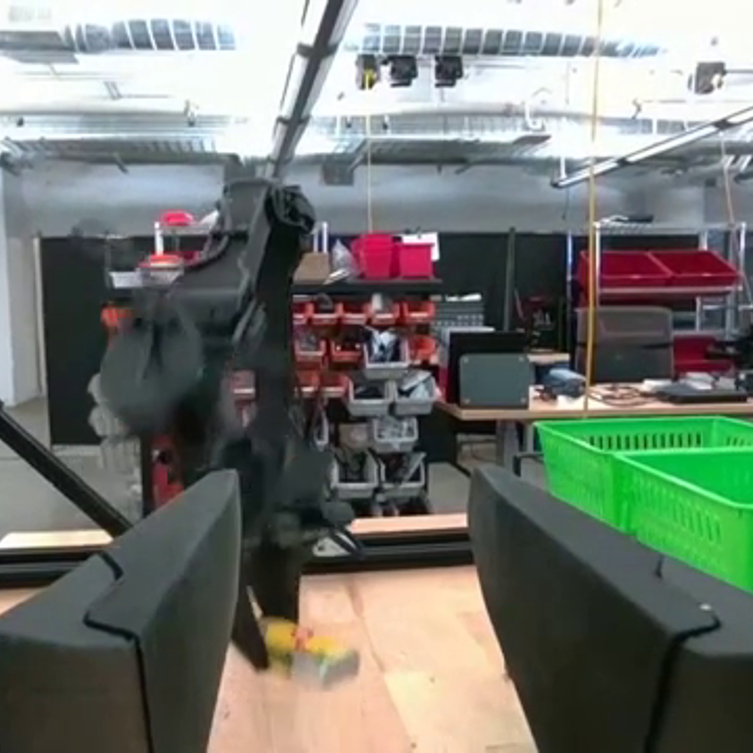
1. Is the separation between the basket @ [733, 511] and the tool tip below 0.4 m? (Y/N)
Y
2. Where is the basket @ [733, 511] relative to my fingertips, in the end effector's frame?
0.191 m right, 0.108 m down, 0.169 m forward
